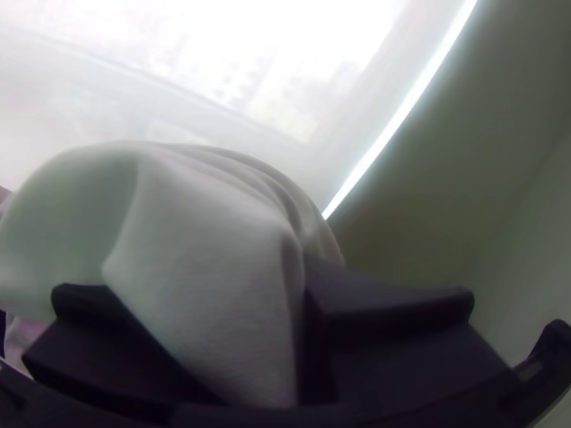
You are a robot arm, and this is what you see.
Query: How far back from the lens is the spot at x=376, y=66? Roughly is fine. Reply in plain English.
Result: The distance between the lens and the spot at x=376, y=66 is 43 centimeters.
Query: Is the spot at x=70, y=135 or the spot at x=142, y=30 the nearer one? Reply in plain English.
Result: In the comparison between the spot at x=70, y=135 and the spot at x=142, y=30, the closer to the camera is the spot at x=142, y=30.
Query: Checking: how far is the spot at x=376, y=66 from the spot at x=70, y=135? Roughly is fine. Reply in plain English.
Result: Straight-line distance, the spot at x=376, y=66 to the spot at x=70, y=135: 61 centimeters.
